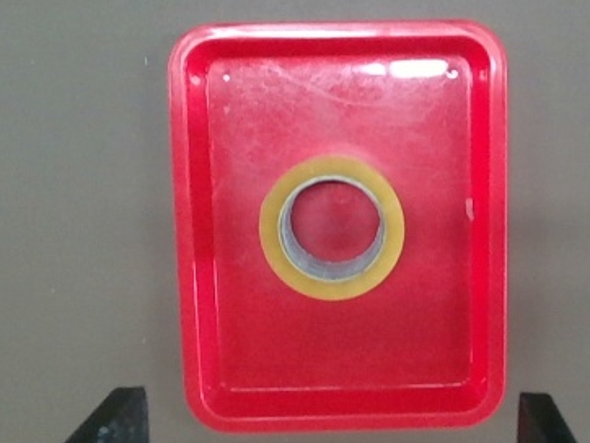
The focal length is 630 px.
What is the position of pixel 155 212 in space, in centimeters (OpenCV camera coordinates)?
(-11.6, -0.9, 55.4)

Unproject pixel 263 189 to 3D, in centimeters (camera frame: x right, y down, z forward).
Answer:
(-2.5, -2.7, 53.8)

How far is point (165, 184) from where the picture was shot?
54.8 centimetres

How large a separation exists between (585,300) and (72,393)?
1.491ft

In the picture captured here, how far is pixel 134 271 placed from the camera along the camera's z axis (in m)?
0.564

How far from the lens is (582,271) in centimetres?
51.9

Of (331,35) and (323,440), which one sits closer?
(331,35)

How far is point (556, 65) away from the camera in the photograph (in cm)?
49.2

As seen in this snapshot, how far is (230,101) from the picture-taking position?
529 mm

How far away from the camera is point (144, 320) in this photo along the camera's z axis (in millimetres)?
571

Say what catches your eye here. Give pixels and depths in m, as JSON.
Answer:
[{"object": "tape", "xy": [331, 282], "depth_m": 0.495}]

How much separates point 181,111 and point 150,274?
147mm

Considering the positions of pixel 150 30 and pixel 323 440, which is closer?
pixel 150 30

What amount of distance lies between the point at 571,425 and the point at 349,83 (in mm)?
358

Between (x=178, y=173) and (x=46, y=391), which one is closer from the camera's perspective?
(x=178, y=173)

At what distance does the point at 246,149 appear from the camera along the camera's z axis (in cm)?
53.4

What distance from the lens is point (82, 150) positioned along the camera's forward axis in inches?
21.72

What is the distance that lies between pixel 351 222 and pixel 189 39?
196 mm
